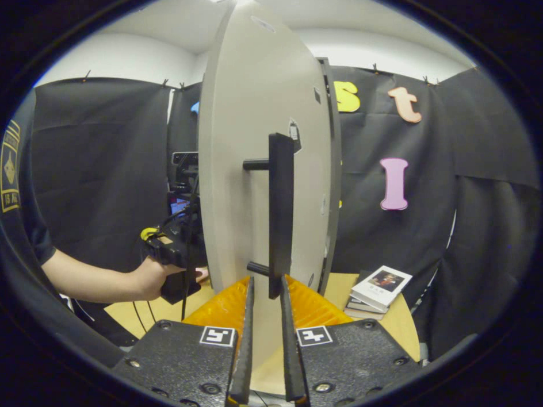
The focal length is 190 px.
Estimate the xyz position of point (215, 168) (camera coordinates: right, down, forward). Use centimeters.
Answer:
(-3.5, -2.5, 11.0)

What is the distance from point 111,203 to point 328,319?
0.677 metres

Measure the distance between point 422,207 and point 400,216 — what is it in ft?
0.486

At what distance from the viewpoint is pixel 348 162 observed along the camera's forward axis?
878mm

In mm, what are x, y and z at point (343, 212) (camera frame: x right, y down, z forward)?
(368, 50, 889)

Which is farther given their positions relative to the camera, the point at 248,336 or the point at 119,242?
the point at 119,242

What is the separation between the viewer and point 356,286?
1.752 feet

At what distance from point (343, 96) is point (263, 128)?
102.8cm

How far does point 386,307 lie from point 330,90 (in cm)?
72.6

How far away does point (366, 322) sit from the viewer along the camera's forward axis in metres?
0.059

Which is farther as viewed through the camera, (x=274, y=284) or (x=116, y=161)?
(x=116, y=161)

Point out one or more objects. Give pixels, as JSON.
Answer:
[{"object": "cabinet door", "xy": [263, 168]}]

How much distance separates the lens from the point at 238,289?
0.110 metres

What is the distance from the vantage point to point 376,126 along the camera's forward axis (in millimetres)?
800

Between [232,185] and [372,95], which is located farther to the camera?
[372,95]

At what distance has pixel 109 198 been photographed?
1.442 ft

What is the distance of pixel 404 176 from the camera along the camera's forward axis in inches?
29.93

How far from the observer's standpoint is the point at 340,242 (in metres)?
0.896
